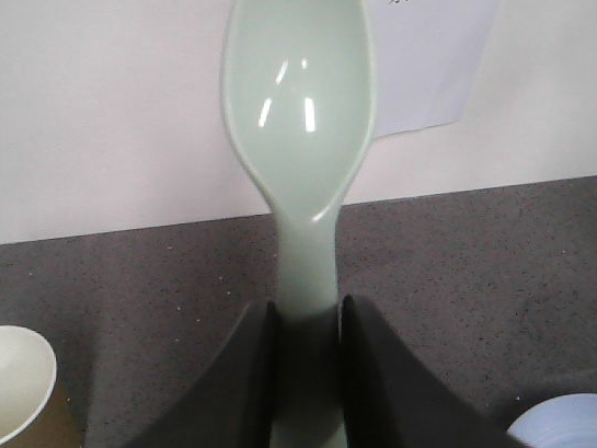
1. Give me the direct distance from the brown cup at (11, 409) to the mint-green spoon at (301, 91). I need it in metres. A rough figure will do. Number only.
0.41
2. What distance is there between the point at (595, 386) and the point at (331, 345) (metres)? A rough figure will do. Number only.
0.50
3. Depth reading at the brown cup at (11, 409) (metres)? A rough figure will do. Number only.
0.42
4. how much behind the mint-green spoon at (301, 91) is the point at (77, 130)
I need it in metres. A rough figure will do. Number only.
0.42
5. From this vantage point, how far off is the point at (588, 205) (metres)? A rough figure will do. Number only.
0.67
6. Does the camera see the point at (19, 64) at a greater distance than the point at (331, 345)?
yes
